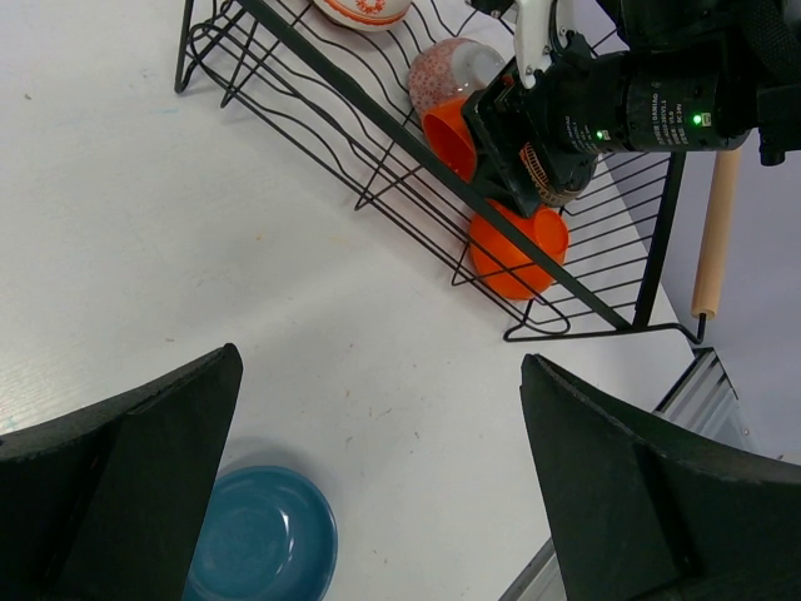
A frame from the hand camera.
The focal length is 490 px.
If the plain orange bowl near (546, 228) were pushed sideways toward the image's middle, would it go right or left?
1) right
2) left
2
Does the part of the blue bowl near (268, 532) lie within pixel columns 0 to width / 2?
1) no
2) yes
2
